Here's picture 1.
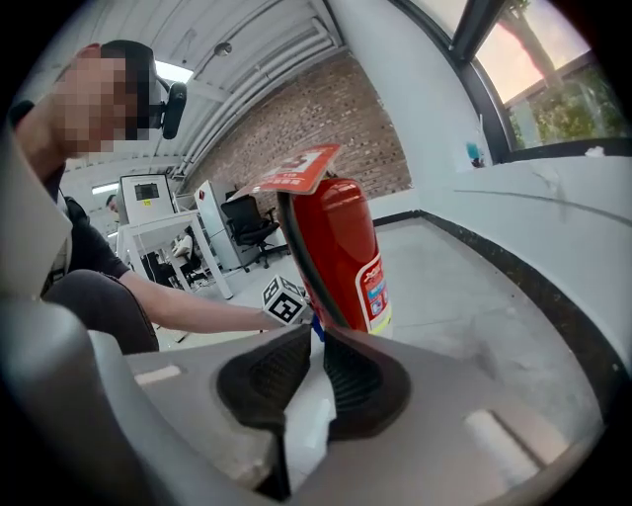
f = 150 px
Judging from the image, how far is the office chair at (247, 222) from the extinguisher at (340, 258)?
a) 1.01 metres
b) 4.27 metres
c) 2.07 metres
c

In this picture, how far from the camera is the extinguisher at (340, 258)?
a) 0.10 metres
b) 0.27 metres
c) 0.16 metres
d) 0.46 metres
c

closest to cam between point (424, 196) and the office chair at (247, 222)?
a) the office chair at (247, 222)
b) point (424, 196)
b

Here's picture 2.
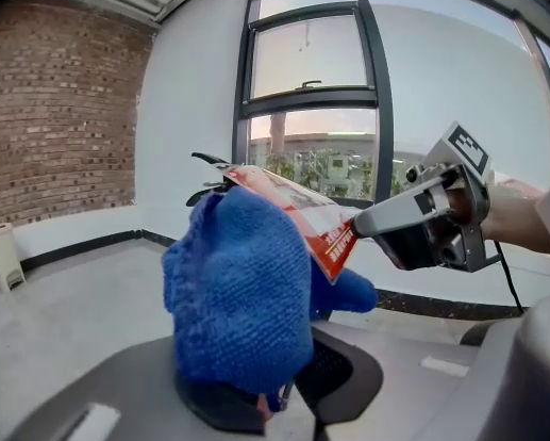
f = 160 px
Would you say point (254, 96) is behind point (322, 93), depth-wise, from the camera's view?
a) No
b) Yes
b

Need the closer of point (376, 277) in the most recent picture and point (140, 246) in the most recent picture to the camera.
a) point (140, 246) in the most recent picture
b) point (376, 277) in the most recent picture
b

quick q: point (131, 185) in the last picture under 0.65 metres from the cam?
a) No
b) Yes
a

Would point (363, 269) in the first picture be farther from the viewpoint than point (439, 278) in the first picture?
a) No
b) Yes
a

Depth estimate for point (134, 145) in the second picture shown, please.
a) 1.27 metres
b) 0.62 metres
a

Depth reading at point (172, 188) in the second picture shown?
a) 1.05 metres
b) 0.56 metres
a

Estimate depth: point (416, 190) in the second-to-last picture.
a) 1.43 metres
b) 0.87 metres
a

